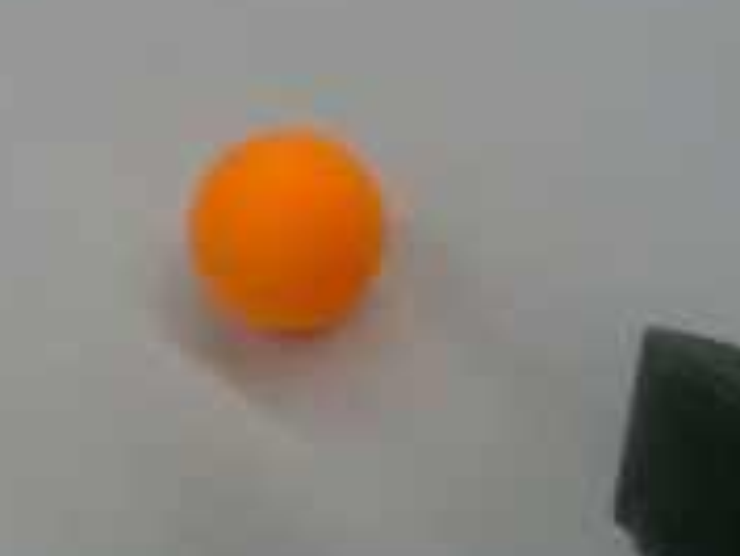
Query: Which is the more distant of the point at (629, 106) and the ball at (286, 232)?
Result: The point at (629, 106) is the more distant one.
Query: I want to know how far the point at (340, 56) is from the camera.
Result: Somewhere near 25.7cm.
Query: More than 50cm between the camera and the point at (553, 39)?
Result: No.
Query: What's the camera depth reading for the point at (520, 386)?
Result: About 20.2cm.
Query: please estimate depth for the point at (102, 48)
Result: 24.8cm or so.
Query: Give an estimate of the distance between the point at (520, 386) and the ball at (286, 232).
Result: Close to 6.3cm.
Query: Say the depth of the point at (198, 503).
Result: It's about 17.5cm away.
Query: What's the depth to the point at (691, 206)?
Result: Maybe 23.9cm.
